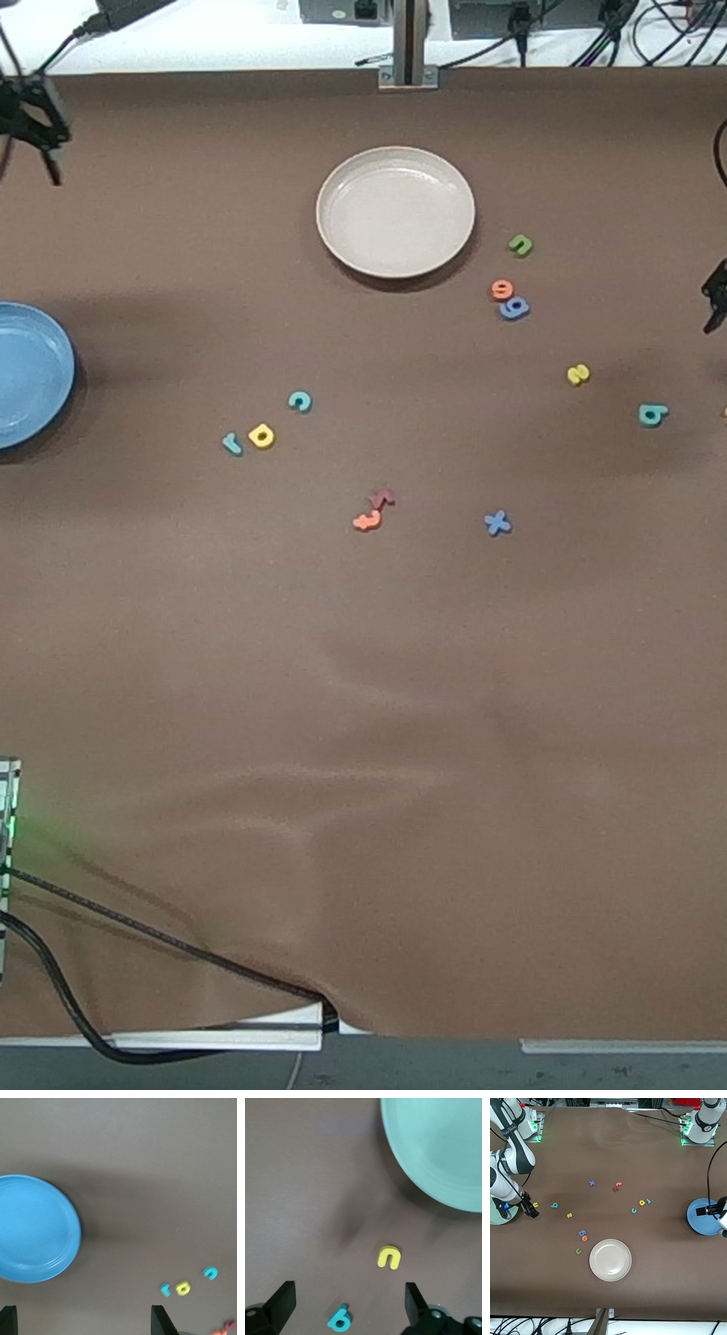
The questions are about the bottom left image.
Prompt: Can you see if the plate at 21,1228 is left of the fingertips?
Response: yes

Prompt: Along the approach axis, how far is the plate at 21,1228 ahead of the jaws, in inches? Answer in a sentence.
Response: The along-axis distance from the fingertips to the plate at 21,1228 works out to 9.5 inches.

